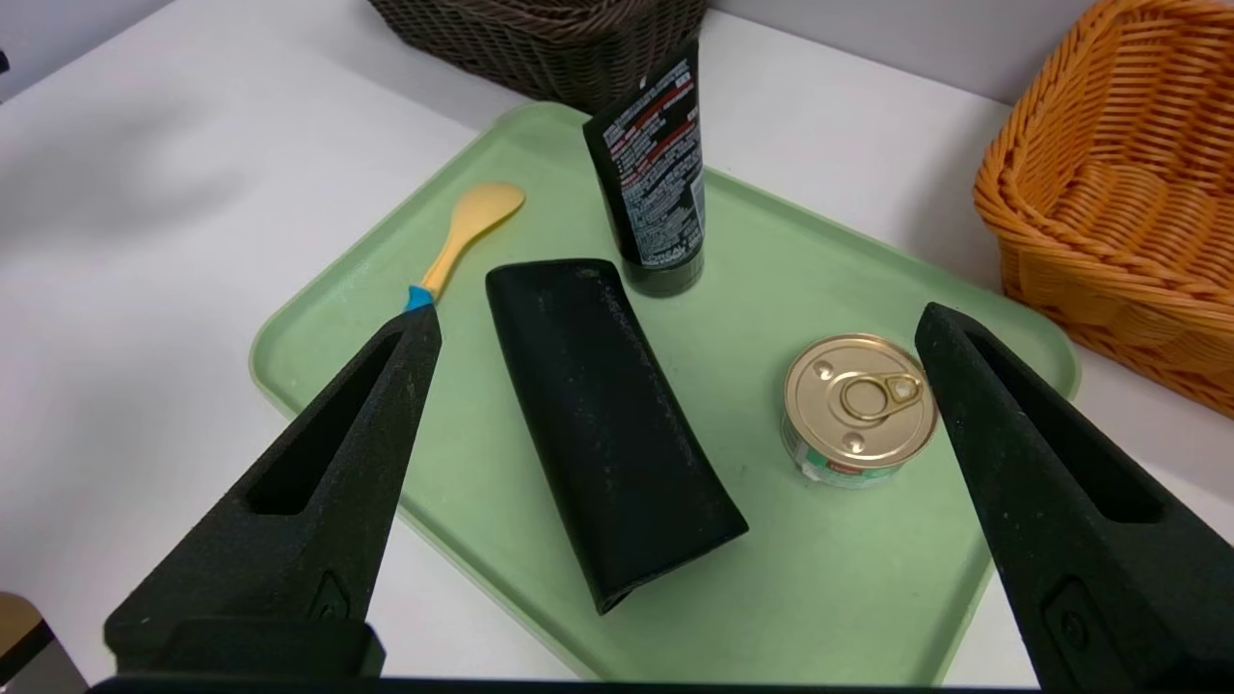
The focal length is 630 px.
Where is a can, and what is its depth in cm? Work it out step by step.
Pixel: (859, 422)
Endpoints: (859, 333), (859, 488)
Apparent size = 488 - 333 = 155 px
Actual size ≈ 7.0 cm
Depth = focal length × actual size / apparent size = 630 × 7.0 / 155 = 28.5 cm
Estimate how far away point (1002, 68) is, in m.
0.401
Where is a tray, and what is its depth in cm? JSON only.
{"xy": [833, 599], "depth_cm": 26.8}
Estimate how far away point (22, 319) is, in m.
0.404
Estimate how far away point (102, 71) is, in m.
0.549
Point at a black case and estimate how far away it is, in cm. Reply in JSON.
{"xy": [644, 504], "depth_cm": 25.9}
